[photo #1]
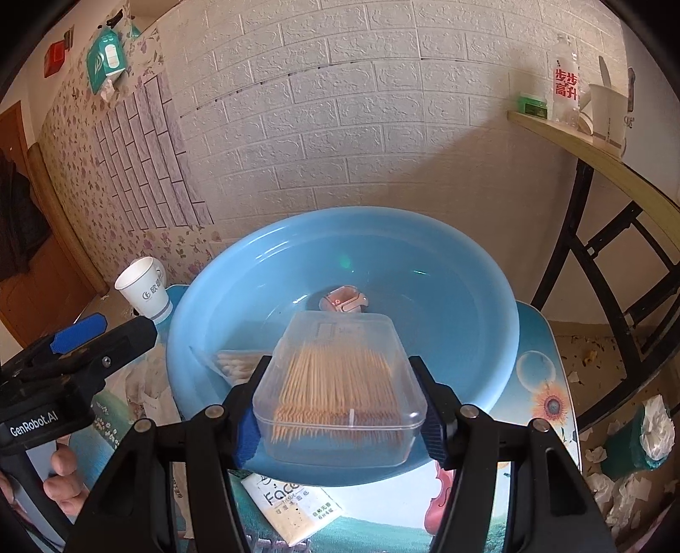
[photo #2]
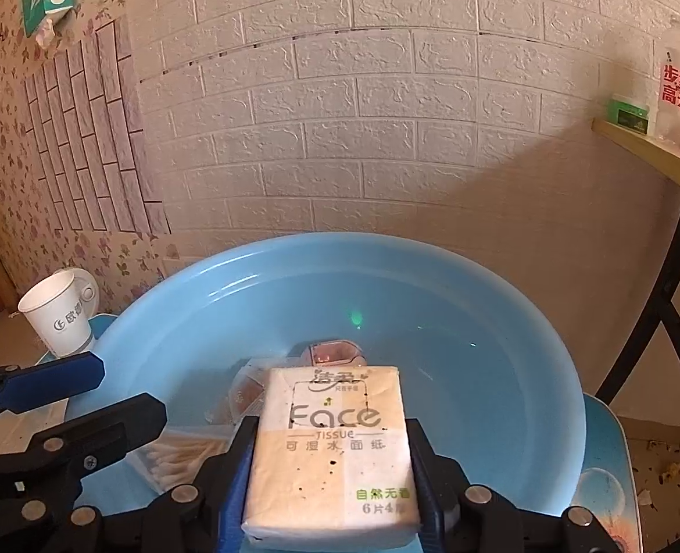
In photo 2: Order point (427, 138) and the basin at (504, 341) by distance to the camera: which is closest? Of point (427, 138) and the basin at (504, 341), the camera is closer to the basin at (504, 341).
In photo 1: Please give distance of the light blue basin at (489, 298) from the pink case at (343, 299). The distance from the light blue basin at (489, 298) to the pink case at (343, 299) is 144 mm.
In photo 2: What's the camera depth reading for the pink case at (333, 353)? The camera sees the pink case at (333, 353) at a depth of 250 mm.
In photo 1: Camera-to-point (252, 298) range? The depth of point (252, 298) is 252 mm.
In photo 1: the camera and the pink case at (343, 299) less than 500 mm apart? Yes
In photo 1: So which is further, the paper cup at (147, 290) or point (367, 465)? In terms of distance to the camera, between the paper cup at (147, 290) and point (367, 465) the larger belongs to the paper cup at (147, 290).
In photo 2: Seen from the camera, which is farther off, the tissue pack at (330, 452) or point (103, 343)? Comparing point (103, 343) and the tissue pack at (330, 452), the more distant object is point (103, 343).
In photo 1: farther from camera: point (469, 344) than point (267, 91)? No
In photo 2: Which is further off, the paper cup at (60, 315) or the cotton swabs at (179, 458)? For the paper cup at (60, 315) versus the cotton swabs at (179, 458), the deeper object is the paper cup.
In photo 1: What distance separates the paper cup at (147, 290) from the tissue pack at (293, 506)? The tissue pack at (293, 506) lies at a distance from the paper cup at (147, 290) of about 315 mm.
